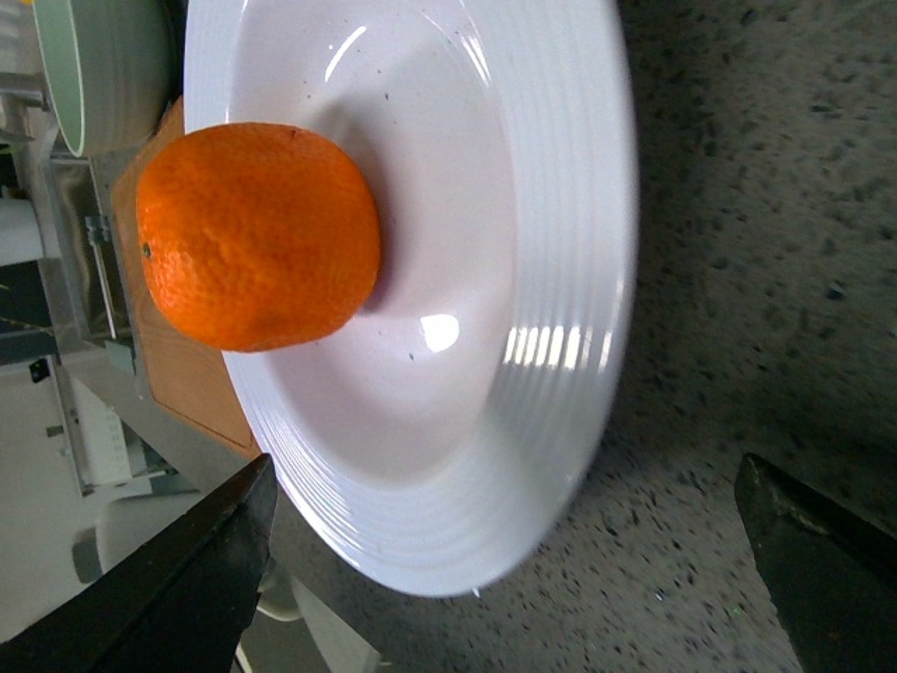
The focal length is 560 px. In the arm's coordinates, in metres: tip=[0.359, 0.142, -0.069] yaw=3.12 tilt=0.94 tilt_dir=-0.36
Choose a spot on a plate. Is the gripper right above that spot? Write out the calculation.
Plate: at (430, 433)
Going straight down, the gripper lands at: (535, 452)
Offset right in the picture ~ -0.060 m
Offset up in the picture ~ -0.022 m (as if seen from straight overhead; perspective puts the point's pixel above the landing spot)
Picture right, in the arm's axes = (cos(yaw), sin(yaw)) = (cos(3.12), sin(3.12)) = (-1.000, 0.022)
Picture up, in the arm's axes = (-sin(yaw), cos(yaw)) = (-0.022, -1.000)
Move = offset right * picture right + offset up * picture up = -0.060 * (-1.000, 0.022) + (-0.022) * (-0.022, -1.000) = (0.060, 0.021) m
New position = tip + move = (0.359, 0.142) + (0.060, 0.021) = (0.419, 0.163) m
Distance to move = sqrt(0.060**2 + 0.021**2) = 0.064 m
Lined up (within 0.02 m)? 0.064 >= 0.02, so no
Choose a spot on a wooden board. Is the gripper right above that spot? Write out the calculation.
Wooden board: at (185, 370)
Going straight down, the gripper lands at: (535, 452)
Offset right in the picture ~ -0.388 m
Offset up in the picture ~ -0.087 m (as if seen from straight overhead; perspective puts the point's pixel above the landing spot)
Picture right, in the arm's axes = (cos(yaw), sin(yaw)) = (cos(3.12), sin(3.12)) = (-1.000, 0.022)
Picture up, in the arm's axes = (-sin(yaw), cos(yaw)) = (-0.022, -1.000)
Move = offset right * picture right + offset up * picture up = -0.388 * (-1.000, 0.022) + (-0.087) * (-0.022, -1.000) = (0.390, 0.078) m
New position = tip + move = (0.359, 0.142) + (0.390, 0.078) = (0.749, 0.220) m
Distance to move = sqrt(0.390**2 + 0.078**2) = 0.398 m
Lined up (within 0.02 m)? 0.398 >= 0.02, so no
